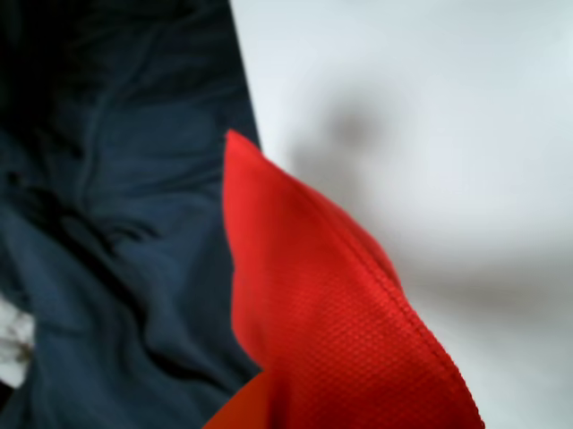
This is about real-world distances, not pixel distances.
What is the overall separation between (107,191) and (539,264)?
467 mm

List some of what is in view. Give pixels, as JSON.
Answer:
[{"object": "bag", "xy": [331, 331]}]

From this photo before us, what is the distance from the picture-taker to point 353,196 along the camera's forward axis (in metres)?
0.248

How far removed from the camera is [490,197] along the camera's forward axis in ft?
0.659

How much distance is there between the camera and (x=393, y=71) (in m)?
0.203

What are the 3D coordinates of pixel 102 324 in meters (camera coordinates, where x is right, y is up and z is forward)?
(-0.286, -0.167, 0.489)

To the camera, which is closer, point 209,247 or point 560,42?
point 560,42

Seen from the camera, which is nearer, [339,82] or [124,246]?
[339,82]

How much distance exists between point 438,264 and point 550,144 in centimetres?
10.3

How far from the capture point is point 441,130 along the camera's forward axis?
201 mm

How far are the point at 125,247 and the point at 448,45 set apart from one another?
1.468 ft

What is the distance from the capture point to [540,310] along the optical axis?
0.684 feet

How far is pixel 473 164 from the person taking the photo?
0.199 meters

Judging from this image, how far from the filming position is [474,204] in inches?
8.14

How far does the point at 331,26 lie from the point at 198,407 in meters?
0.562

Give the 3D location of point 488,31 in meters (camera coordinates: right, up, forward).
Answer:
(0.114, 0.105, 0.172)

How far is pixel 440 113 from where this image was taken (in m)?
0.198

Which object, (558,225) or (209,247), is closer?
(558,225)
